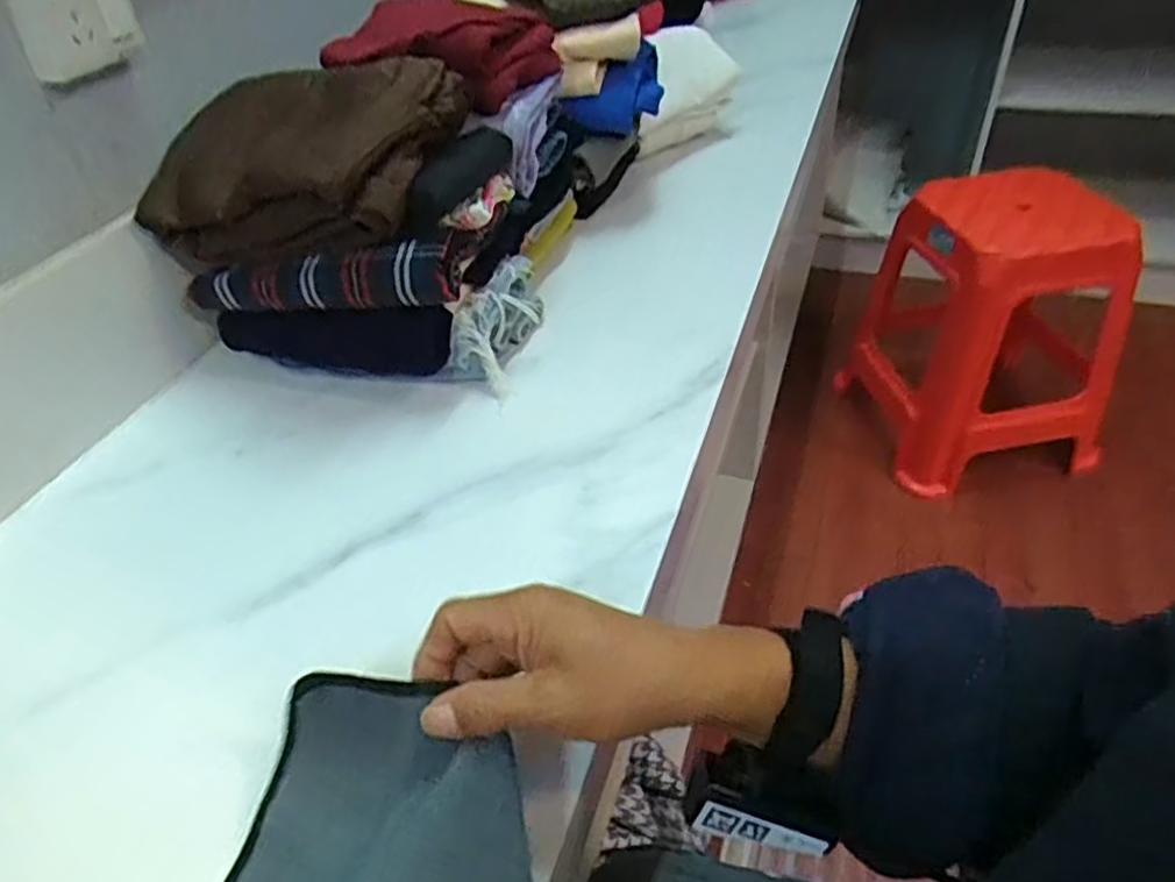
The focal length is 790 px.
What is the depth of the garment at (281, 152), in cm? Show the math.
Edges: (147, 184), (454, 136)
True size ≈ 26.9 cm
Size in the image = √((454 - 147)² + (184 - 136)²) = 311 px
Depth = focal length × true size / size in the image = 790 × 26.9 / 311 = 68.3 cm
